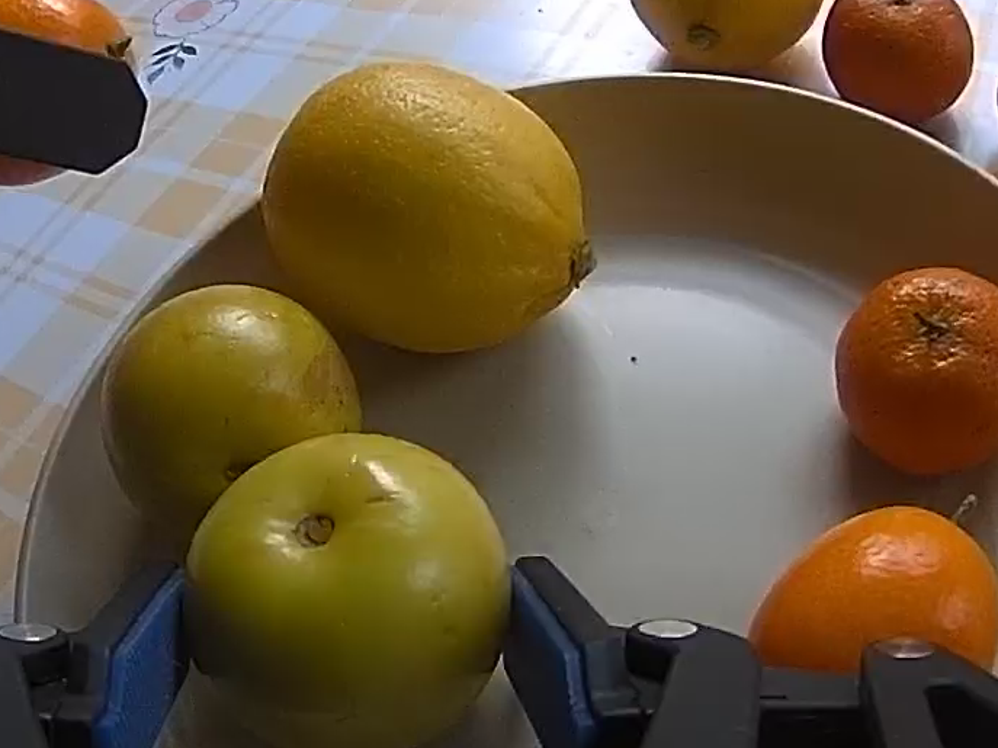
Query: Treating the image as a 2D array with row 0 at the bottom, is the green apple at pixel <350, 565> in a lower-numbered row than the yellow-green fruit at pixel <423, 205>?
Result: Yes.
Query: If detections are sorted by top-left-origin y in descending order, which comes first, the yellow-green fruit at pixel <423, 205> or the green apple?
Result: The green apple.
